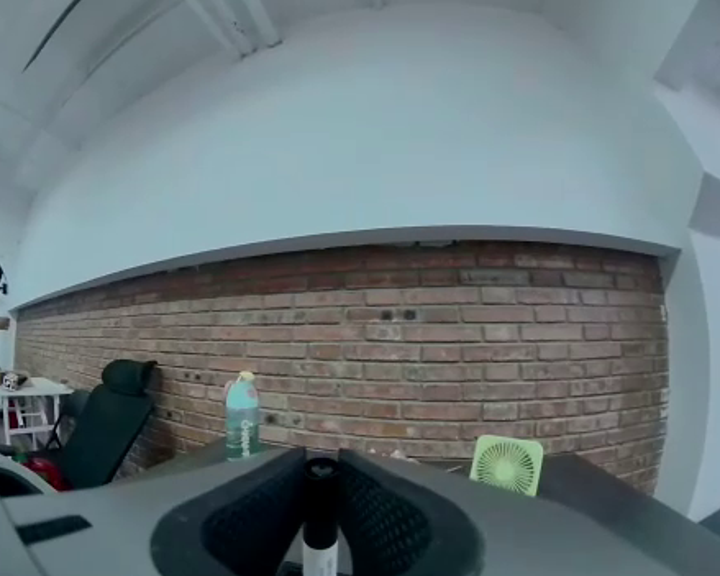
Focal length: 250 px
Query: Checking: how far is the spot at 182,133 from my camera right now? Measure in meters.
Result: 1.011m, roughly.
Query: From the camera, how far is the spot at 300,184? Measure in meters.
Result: It's roughly 0.788m from the lens.
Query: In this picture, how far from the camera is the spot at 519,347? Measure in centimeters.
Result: Roughly 69.5cm.
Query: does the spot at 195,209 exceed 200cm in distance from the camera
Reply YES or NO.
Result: NO.
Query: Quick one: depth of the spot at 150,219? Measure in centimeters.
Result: Depth: 88.9cm.
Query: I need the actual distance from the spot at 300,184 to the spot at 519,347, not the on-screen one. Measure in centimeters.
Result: Looks like 85.5cm.
